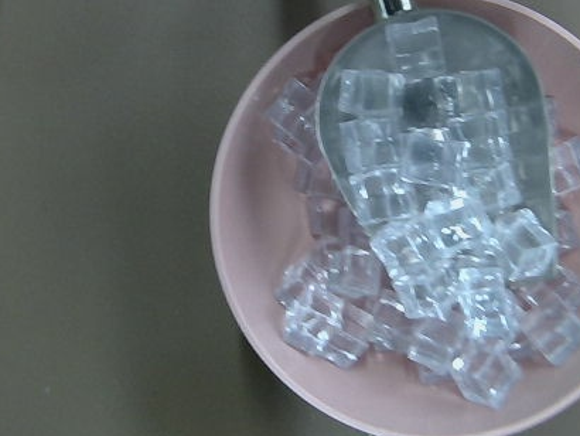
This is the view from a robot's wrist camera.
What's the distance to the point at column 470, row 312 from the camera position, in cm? I'd say 29.8 centimeters.
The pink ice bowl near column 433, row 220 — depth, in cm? About 29.5 centimeters from the camera.
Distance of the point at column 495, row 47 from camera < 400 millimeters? yes
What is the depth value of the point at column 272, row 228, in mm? The depth is 347 millimeters.
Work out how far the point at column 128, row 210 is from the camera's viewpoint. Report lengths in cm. It's 39.0 centimeters away.
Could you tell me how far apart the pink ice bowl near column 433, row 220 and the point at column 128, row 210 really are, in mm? Roughly 186 millimeters.
